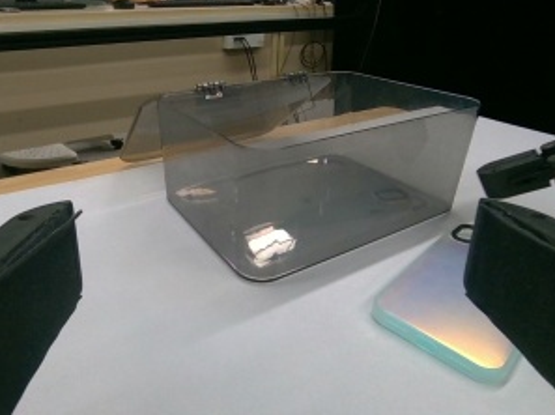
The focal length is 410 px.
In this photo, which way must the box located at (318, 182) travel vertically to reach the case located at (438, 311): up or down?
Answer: down
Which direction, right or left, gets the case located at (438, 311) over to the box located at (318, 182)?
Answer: left
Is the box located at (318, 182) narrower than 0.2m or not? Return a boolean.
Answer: False
